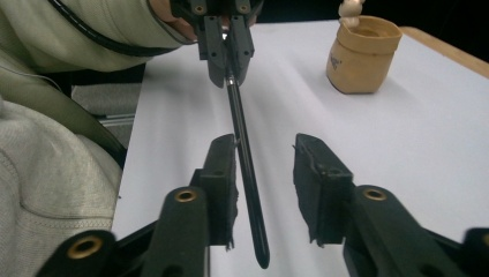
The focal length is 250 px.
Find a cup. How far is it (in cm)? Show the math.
Pixel: (362, 54)
Opposite edges: (347, 93), (375, 17)
Size in pixels = √((375 − 347)² + (93 − 17)²) = 81 px
Real size ≈ 10.3 cm
Depth = focal length × real size ÷ size in pixels = 250 × 10.3 ÷ 81 = 31.8 cm
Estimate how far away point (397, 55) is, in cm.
42.1
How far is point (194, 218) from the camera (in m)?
0.060
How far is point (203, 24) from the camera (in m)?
0.181
